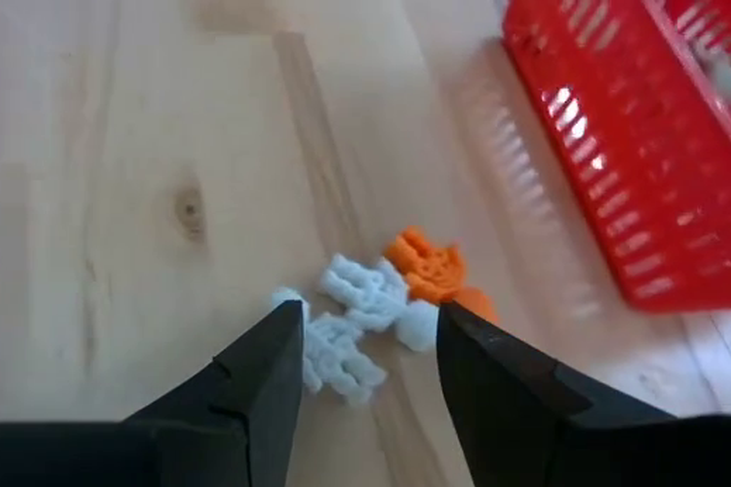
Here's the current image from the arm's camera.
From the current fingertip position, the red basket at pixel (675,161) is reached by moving 3 inches to the right, 1 inch up and 1 inch forward.
